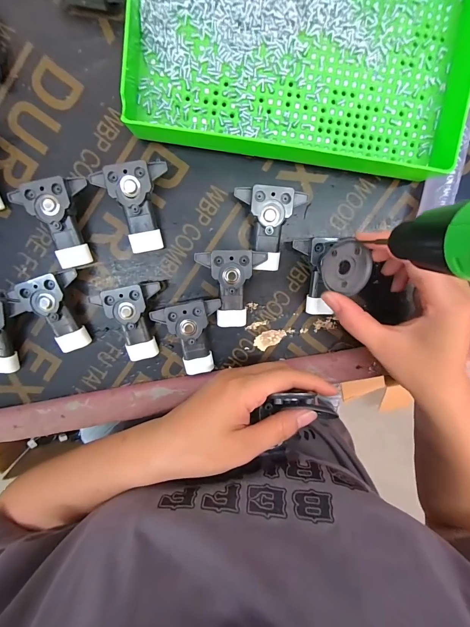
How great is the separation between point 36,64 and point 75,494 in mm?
344

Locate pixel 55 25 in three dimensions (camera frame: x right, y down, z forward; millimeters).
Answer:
(-135, -216, 227)

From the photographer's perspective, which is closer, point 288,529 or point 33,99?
point 288,529

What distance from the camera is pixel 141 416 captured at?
268 millimetres

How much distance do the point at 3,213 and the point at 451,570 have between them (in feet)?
1.346

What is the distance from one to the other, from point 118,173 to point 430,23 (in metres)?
0.263

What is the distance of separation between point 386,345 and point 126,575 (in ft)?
0.729

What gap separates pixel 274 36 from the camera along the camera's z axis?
22.2 cm

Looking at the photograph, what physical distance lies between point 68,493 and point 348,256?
0.302 meters

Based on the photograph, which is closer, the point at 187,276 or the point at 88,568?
the point at 88,568

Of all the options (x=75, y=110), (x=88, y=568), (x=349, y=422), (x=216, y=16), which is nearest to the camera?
(x=88, y=568)

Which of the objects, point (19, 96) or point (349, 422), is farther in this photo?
point (349, 422)

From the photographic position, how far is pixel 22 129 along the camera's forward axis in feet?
0.779

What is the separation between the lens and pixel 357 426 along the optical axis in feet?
3.096

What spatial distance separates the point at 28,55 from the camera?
0.231 m

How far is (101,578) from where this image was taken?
0.181m

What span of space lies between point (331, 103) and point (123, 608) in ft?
1.182

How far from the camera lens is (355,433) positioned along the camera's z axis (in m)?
0.948

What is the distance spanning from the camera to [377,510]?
21.0 cm

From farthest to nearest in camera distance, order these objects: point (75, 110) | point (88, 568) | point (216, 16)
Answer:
point (75, 110), point (216, 16), point (88, 568)

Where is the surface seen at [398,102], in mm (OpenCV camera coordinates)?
(129, -166, 238)

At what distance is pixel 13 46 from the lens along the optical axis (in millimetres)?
231

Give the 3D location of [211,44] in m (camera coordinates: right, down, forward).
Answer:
(-0.018, -0.199, 0.223)
